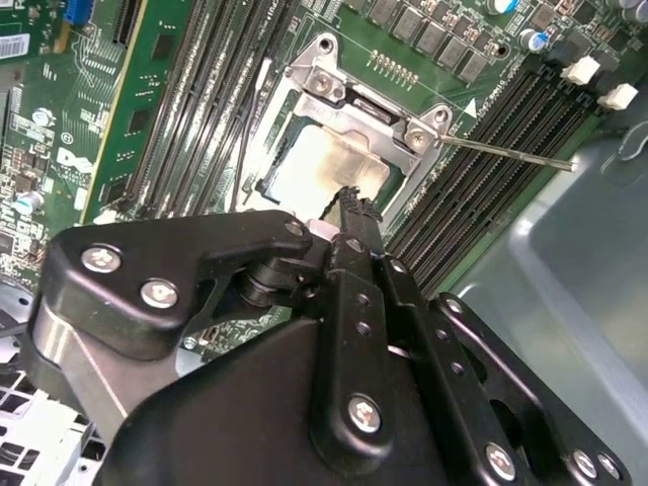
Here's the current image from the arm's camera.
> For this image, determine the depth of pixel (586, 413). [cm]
12.9 cm
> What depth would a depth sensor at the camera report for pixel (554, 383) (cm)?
14.4 cm
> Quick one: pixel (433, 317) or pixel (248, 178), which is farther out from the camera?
pixel (248, 178)
